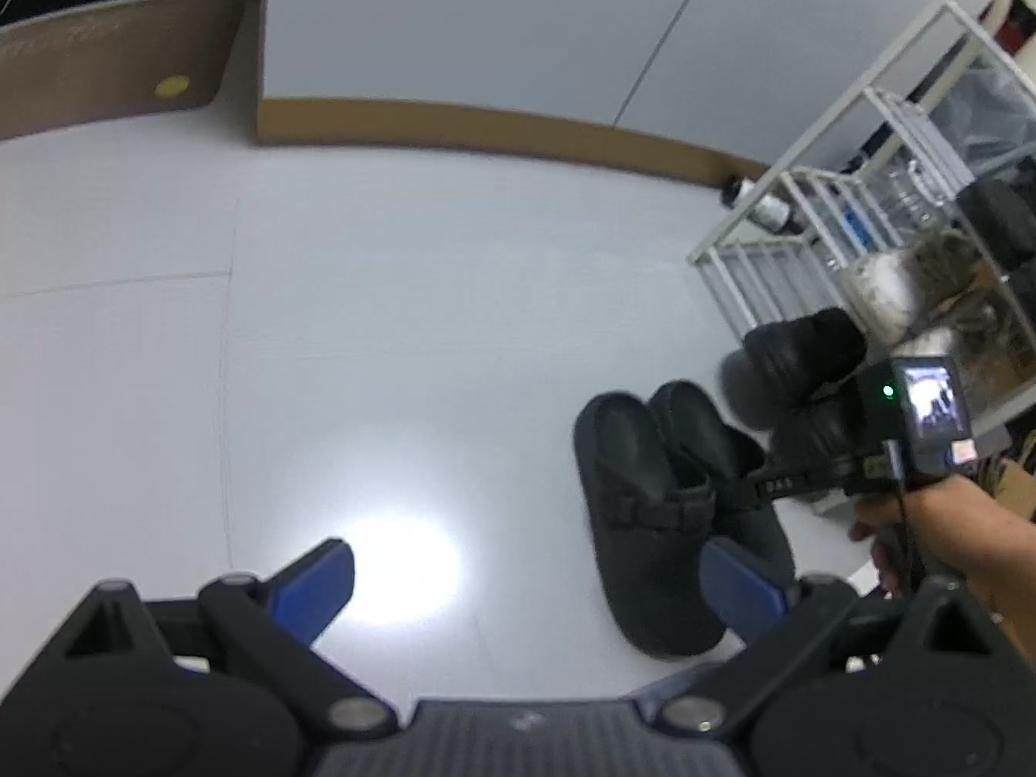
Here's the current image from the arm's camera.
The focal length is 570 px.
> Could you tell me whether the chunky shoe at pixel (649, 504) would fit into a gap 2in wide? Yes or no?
No.
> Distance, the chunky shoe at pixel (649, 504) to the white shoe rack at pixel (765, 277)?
About 20.7in.
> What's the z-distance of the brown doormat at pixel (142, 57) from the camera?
About 26.0in.
